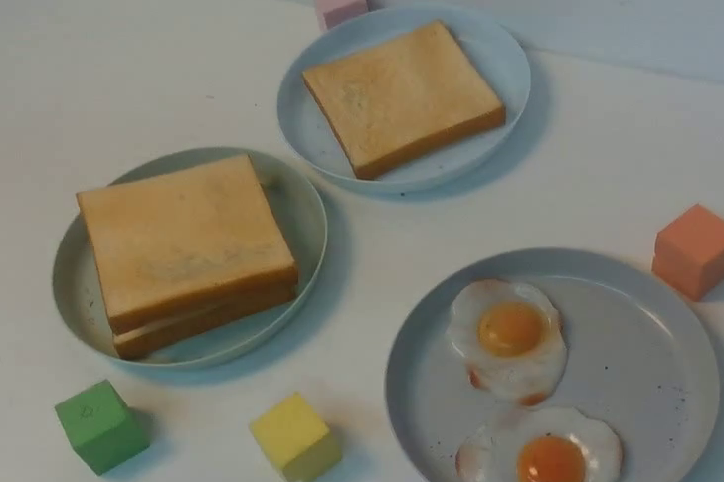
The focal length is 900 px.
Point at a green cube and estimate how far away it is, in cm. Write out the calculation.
Location: (101, 426)
Edge pixels: (82, 392), (122, 463)
Apparent span = √((122 - 82)² + (463 - 392)²) = 81 px
Real span ≈ 4.8 cm
Distance = focal length × real span / apparent span = 900 × 4.8 / 81 = 53.3 cm
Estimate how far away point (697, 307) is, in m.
0.549
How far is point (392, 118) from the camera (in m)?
0.648
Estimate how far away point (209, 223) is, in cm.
58.7
